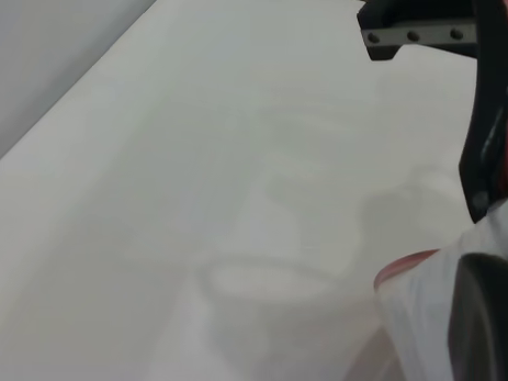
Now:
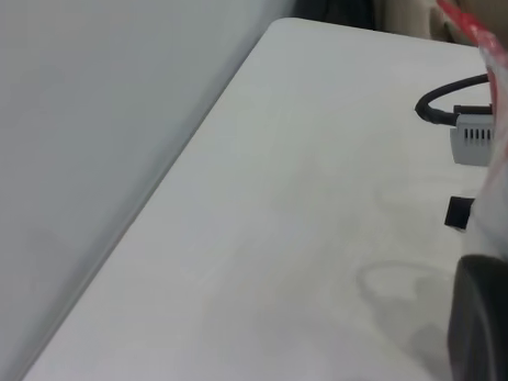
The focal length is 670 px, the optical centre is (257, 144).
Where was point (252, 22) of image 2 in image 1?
out of view
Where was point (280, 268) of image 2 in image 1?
[178, 204]
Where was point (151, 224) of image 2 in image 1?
[37, 148]
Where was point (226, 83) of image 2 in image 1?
[137, 20]
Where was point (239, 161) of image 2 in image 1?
[144, 95]
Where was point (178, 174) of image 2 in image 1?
[73, 100]
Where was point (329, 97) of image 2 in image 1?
[246, 44]
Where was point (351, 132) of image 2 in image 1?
[266, 79]
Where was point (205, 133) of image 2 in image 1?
[108, 64]
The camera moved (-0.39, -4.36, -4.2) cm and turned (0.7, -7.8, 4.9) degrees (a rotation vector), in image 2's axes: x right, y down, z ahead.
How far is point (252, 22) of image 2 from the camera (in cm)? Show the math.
In image 1: out of view, so can't triangulate
Depth by eye: about 77.0 cm
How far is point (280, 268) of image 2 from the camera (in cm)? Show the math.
In image 1: (178, 204)
Lens distortion: small
Corrected for the turn = (178, 204) rotated by (-0.7, 7.8, -4.9) degrees = (275, 214)
Disparity in y = 214 - 268 = -54 px
Pixels from centre = 214 - 144 = 70 px
Depth = (focal length * move down - pixels from centre * move ahead) / disparity = (670 * (-4.36) - 70 * (-4.2)) / (-54) = (-2921.2 - (-294)) / (-54) = -2627.2 / (-54) = 48.7 cm
